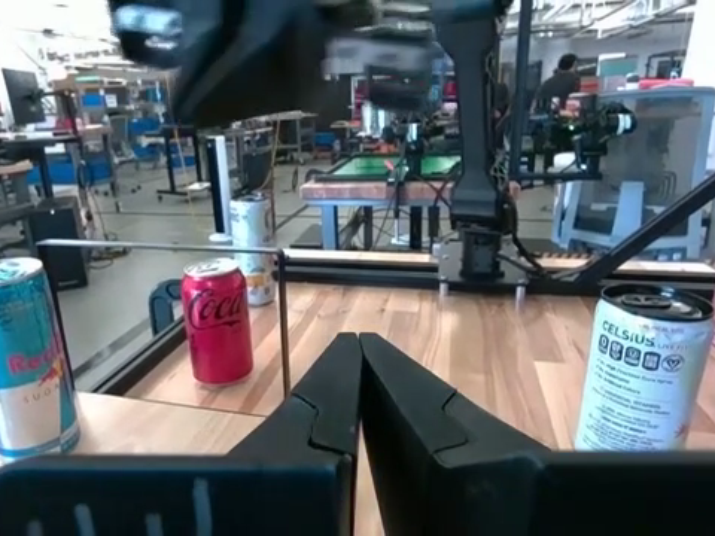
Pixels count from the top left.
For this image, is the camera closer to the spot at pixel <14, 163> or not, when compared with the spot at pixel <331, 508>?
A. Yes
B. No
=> B
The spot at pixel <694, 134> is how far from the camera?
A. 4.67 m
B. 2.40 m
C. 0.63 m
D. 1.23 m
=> B
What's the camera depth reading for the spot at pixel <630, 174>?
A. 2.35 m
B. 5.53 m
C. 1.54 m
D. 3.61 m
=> A
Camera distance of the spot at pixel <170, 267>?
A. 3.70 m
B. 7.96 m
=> A
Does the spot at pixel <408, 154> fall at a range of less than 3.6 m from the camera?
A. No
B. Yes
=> B
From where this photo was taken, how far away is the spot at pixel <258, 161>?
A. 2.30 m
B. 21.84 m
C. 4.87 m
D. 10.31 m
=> C
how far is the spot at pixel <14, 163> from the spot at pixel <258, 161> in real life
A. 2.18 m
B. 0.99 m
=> A
